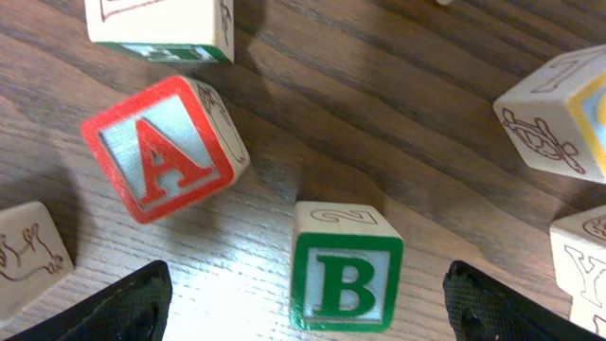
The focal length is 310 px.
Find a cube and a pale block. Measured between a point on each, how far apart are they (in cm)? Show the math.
Cube: at (550, 110), depth: about 8.6 cm
Pale block: at (578, 231), depth: about 11.0 cm
Offset in the image plane: about 4.9 cm
Depth offset = 11.0 - 8.6 = 2.4 cm
Total distance = sqrt(offset in the image plane^2 + depth offset^2) = sqrt(4.9^2 + 2.4^2) = 5.5 cm
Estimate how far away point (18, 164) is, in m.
0.104
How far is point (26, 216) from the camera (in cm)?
9.8
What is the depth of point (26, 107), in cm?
10.0
